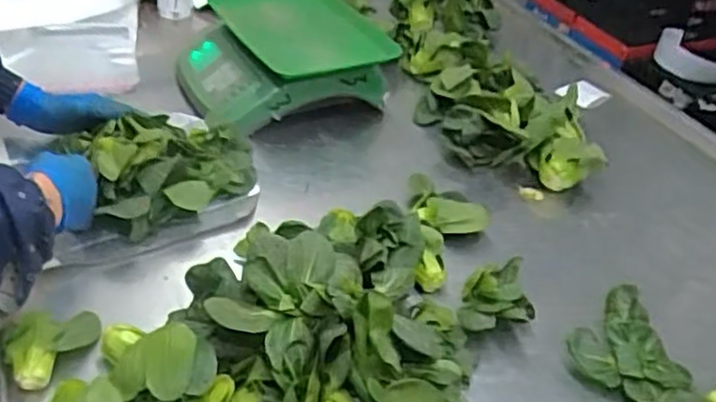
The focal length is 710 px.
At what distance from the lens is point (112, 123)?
869 mm

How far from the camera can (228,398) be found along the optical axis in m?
0.66

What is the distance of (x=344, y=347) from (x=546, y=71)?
1.00 m

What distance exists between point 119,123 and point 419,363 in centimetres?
47.2

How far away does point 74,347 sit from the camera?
67.6 centimetres

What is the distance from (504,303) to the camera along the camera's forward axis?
79.9 cm

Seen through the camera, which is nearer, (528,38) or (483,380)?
(483,380)

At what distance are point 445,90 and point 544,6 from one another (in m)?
0.96

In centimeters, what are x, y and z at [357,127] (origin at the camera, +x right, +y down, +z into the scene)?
(-0.2, -11.5, 111.6)

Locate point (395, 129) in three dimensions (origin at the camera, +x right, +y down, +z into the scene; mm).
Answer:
(57, -113, 1124)

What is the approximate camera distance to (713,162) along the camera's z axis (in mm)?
1156

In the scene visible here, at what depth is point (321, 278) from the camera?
0.71 metres

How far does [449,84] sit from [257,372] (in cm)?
68.7

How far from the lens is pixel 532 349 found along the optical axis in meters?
0.81

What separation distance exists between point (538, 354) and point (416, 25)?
72.4 centimetres

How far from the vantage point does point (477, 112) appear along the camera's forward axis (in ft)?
3.44

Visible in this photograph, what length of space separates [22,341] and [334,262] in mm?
309

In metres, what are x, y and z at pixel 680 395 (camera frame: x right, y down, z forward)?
(0.318, 0.192, 0.768)

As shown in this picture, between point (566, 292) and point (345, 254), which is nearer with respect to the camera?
point (345, 254)

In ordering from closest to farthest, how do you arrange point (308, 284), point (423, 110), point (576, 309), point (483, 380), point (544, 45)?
point (308, 284) < point (483, 380) < point (576, 309) < point (423, 110) < point (544, 45)

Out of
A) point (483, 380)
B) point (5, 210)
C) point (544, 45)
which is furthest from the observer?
point (544, 45)

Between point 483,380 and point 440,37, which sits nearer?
point 483,380

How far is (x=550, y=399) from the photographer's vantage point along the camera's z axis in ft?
2.52
